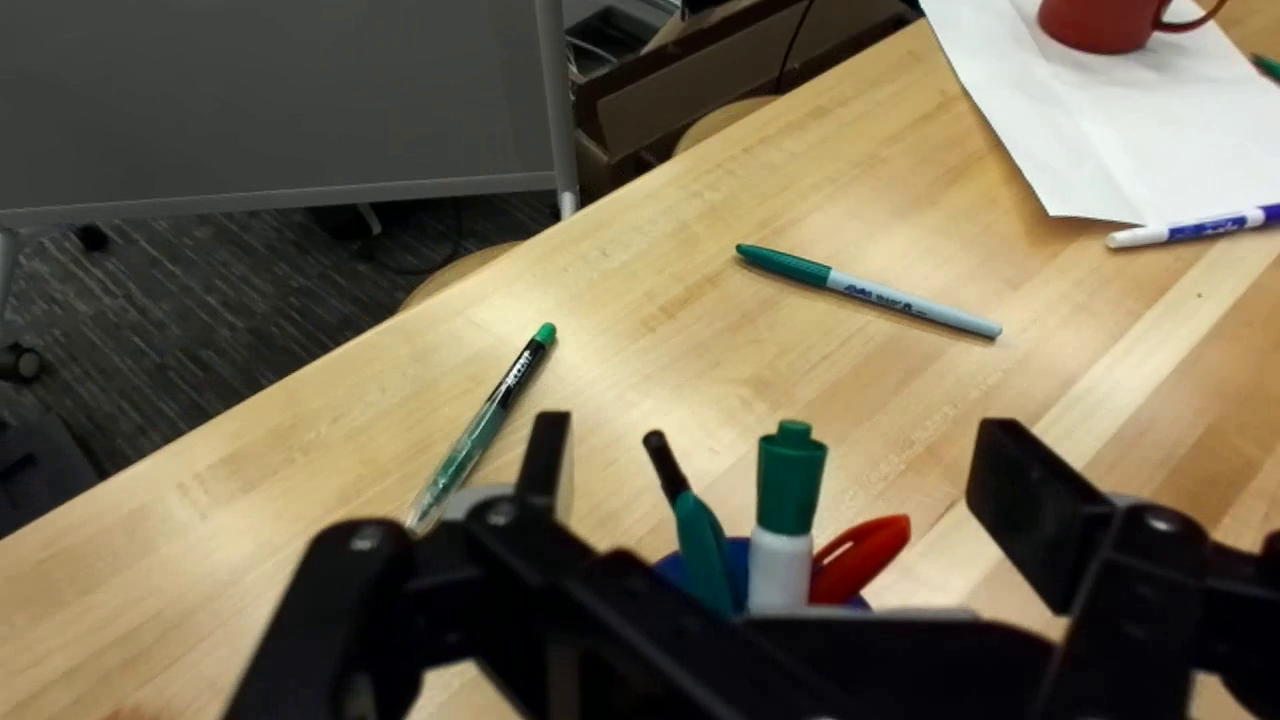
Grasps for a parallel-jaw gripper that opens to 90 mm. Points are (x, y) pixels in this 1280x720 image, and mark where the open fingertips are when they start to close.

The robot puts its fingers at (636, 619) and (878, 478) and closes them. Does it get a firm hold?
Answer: Yes

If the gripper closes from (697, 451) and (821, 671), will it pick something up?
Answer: Yes

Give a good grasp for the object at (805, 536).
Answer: [[647, 492], [922, 605]]

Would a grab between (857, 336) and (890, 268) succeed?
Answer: Yes

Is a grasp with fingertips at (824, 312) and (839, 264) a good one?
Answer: Yes

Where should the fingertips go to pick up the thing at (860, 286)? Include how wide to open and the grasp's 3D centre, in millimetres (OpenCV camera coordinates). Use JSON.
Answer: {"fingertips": [[826, 318], [869, 269]], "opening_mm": 45, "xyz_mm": [114, -37, 404]}

